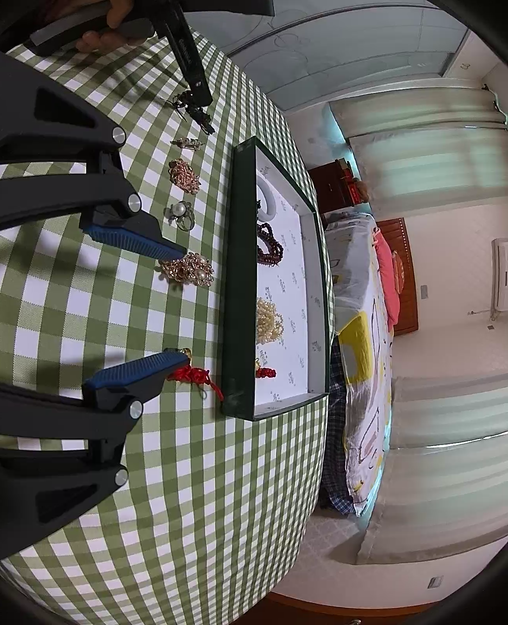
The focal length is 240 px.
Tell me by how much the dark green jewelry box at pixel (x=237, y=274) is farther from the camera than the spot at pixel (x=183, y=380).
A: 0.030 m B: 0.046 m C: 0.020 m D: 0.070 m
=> B
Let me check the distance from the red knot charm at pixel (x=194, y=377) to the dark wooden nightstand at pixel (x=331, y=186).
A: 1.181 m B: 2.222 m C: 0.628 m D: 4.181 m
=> B
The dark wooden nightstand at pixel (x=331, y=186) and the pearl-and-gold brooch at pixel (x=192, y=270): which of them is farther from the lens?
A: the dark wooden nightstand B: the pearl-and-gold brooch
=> A
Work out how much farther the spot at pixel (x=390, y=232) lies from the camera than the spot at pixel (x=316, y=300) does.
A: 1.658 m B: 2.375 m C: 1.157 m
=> A
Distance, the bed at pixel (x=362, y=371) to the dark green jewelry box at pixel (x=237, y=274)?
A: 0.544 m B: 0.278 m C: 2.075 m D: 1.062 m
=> A
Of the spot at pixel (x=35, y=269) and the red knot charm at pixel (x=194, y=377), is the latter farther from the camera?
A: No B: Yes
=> B
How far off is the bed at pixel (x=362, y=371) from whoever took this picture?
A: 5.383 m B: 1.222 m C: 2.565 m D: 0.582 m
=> D
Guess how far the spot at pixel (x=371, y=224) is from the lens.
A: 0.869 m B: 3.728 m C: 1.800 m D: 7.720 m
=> C
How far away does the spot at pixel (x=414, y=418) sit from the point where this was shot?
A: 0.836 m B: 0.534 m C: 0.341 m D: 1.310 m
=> D
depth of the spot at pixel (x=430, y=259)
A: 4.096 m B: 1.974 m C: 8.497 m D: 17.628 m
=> B
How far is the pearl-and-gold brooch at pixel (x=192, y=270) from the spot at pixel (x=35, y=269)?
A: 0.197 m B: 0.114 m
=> B
